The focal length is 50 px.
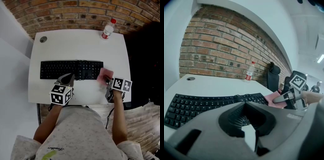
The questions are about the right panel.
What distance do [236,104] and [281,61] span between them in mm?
1371

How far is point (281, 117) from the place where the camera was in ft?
0.134

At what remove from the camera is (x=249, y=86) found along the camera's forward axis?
0.439m

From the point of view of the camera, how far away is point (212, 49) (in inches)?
12.32

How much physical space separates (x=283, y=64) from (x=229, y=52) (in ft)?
4.432

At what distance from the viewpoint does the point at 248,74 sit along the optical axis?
0.463m

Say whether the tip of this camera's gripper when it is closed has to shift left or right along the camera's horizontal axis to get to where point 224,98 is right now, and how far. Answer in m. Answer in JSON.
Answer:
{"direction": "left", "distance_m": 0.089}

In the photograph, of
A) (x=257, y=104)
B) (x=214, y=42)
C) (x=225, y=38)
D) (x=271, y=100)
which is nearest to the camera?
(x=257, y=104)

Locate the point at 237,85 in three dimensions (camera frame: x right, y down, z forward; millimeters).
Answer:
(-50, 47, 381)

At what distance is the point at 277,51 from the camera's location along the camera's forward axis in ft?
2.341

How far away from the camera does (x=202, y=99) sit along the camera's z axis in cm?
13.2

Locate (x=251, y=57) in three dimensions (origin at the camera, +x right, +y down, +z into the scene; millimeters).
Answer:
(86, -266, 520)

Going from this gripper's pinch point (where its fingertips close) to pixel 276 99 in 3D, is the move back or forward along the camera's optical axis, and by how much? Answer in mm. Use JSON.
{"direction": "forward", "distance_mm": 91}

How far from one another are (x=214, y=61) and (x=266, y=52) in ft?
2.198

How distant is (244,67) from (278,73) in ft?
2.190

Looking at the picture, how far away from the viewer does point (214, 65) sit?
1.224ft

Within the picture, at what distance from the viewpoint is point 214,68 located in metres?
0.382

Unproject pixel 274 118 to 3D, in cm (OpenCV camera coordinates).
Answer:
(3.6, 4.6, 4.0)

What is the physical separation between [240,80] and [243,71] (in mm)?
101

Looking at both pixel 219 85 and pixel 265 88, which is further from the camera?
pixel 265 88

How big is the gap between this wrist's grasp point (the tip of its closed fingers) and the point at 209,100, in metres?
0.139

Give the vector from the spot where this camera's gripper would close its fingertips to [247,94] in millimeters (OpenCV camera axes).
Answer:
(7, 27, 136)

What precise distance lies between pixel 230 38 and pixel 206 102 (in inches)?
19.95

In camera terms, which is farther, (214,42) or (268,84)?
(268,84)

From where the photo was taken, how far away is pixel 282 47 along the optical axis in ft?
1.859

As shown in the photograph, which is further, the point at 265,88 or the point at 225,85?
the point at 265,88

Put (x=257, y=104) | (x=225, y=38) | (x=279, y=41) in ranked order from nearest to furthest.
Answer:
(x=257, y=104)
(x=225, y=38)
(x=279, y=41)
